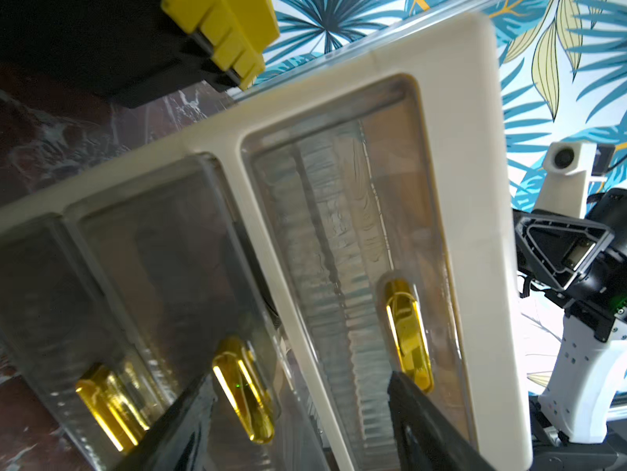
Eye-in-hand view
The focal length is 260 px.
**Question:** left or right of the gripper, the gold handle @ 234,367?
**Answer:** left

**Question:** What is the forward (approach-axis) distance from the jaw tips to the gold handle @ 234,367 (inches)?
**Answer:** 0.4 in

